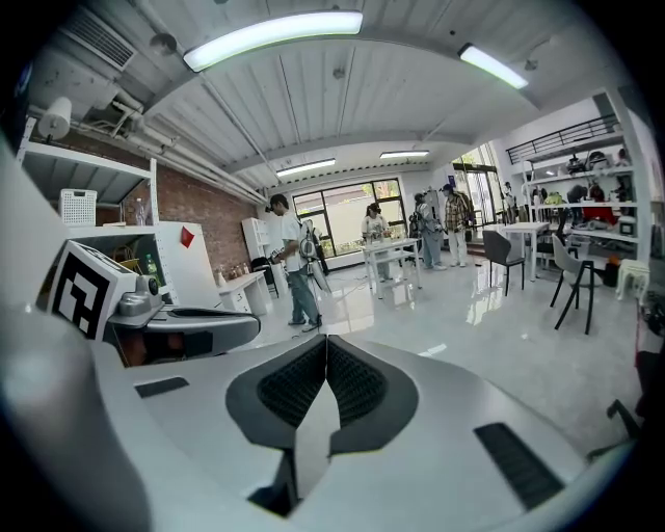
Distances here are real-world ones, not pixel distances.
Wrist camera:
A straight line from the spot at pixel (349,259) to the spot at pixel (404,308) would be ten feet long.
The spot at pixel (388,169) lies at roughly fourteen feet from the camera.
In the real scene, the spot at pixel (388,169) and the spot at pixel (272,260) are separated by fourteen feet, point to point.
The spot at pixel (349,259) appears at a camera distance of sixteen feet.
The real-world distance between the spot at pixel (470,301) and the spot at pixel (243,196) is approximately sixteen feet.
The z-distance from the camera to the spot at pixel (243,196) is eleven feet.
